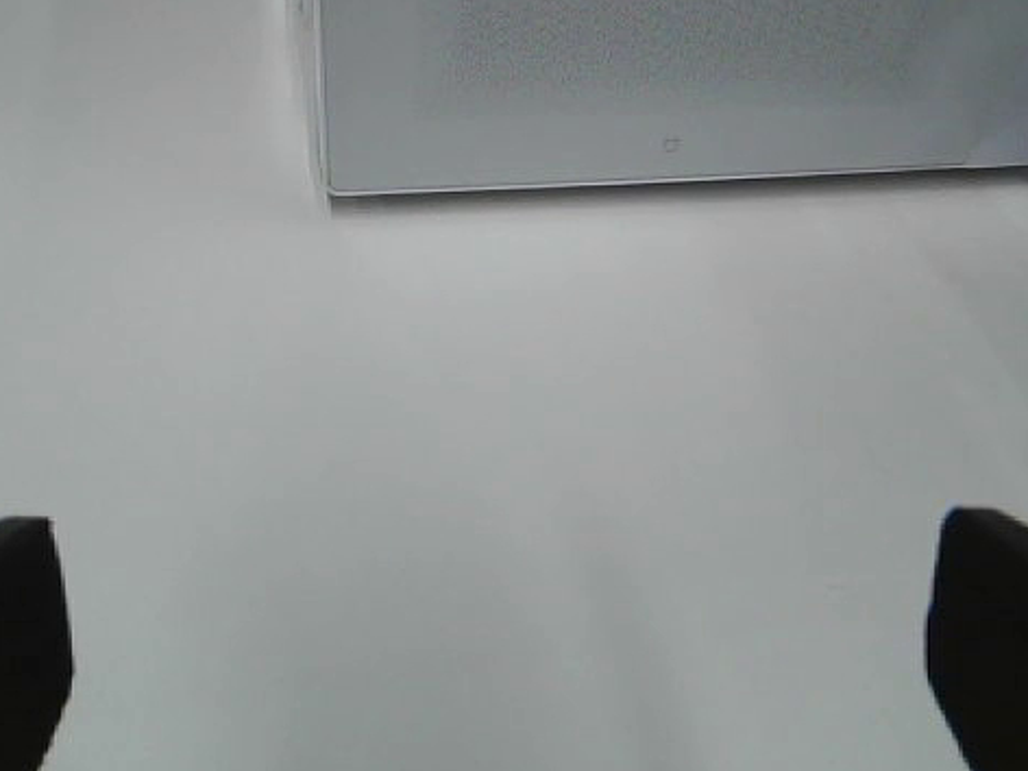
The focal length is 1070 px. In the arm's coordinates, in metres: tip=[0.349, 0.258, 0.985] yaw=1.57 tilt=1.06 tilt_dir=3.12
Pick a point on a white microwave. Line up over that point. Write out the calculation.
White microwave: at (536, 11)
Spot straight below the gripper: below the picture
Error right in the picture ~ 0.024 m
Error up in the picture ~ 0.329 m
Picture right, in the arm's axes = (cos(yaw), sin(yaw)) = (cos(1.57), sin(1.57)) = (0.001, 1.000)
Picture up, in the arm's axes = (-sin(yaw), cos(yaw)) = (-1.000, 0.001)
Move = error right * picture right + error up * picture up = 0.024 * (0.001, 1.000) + 0.329 * (-1.000, 0.001) = (-0.329, 0.024) m
New position = tip + move = (0.349, 0.258) + (-0.329, 0.024) = (0.020, 0.282) m
Distance to move = sqrt((-0.329)**2 + 0.024**2) = 0.330 m
Lined up before moving (within 0.02 m)? 0.330 >= 0.02, so no
